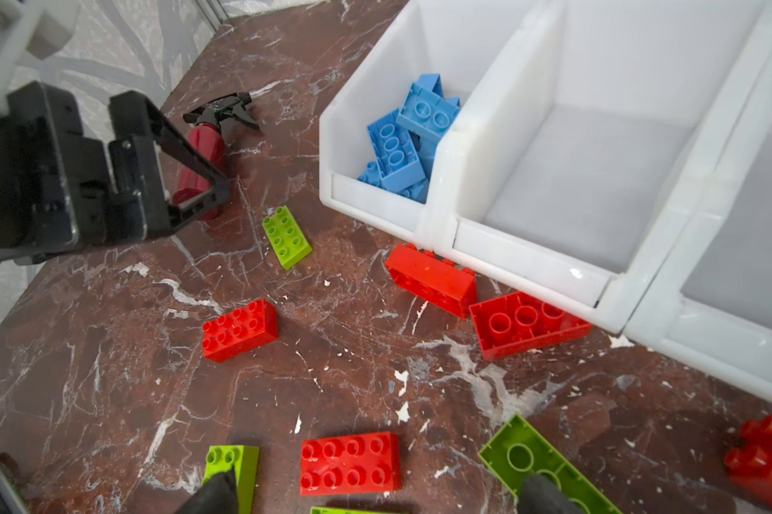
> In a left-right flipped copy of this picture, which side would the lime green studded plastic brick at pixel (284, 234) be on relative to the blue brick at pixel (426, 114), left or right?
Right
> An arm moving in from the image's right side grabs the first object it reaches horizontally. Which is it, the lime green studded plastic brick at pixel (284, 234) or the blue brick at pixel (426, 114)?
The blue brick
